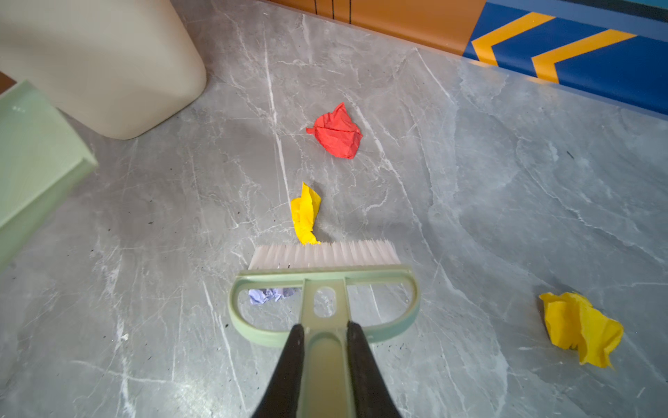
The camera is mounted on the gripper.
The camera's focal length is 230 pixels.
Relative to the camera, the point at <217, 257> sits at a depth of 27 cm.
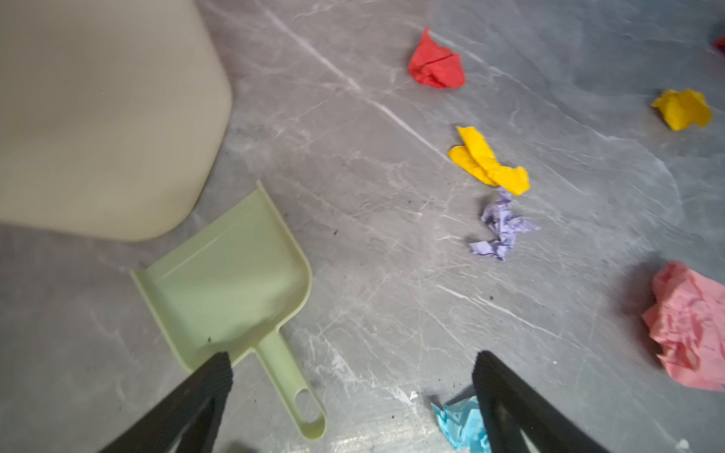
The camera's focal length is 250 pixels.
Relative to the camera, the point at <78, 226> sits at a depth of 16 cm.
